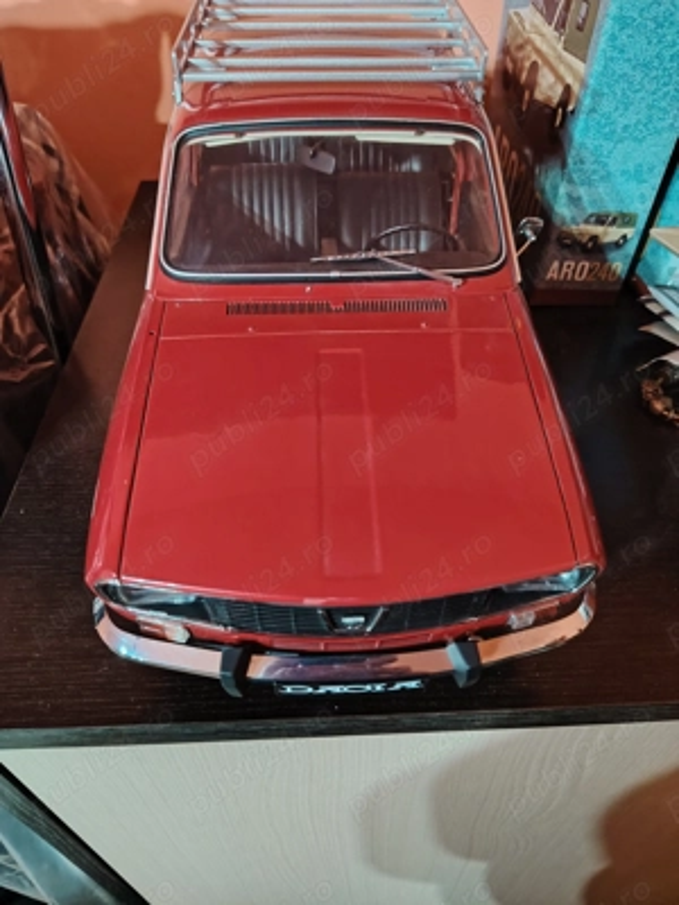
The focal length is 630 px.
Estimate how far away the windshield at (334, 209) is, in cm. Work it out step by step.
Opposite edges: (169, 202), (496, 202)
Physical size ~ 16.1 cm
Apparent size = 496 - 169 = 327 px
Depth = focal length * physical size / apparent size = 630 * 16.1 / 327 = 31.0 cm
